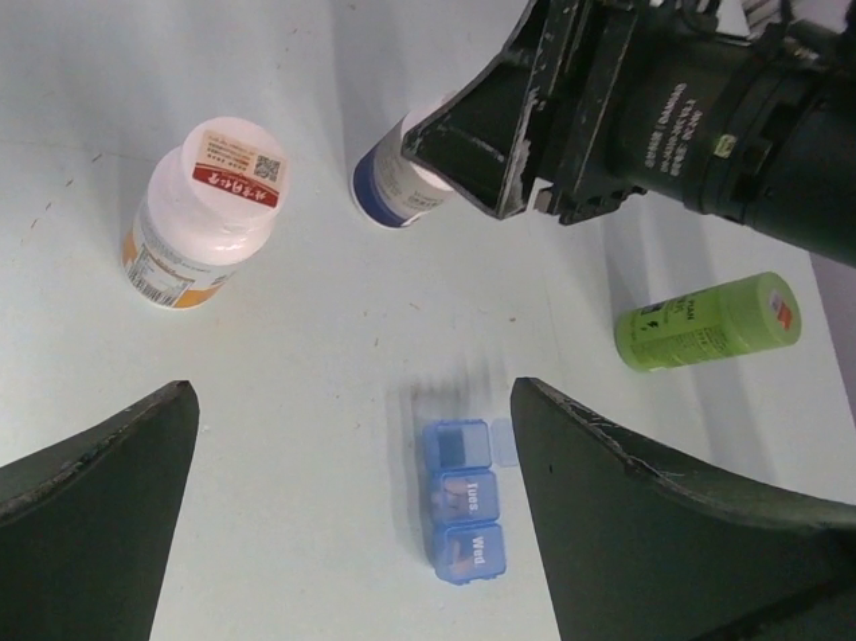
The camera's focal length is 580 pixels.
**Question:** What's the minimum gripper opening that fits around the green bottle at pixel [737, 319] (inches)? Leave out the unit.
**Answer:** 1.8

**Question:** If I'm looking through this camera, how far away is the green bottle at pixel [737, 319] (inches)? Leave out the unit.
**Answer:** 14.4

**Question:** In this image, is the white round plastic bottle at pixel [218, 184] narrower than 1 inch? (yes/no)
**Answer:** No.

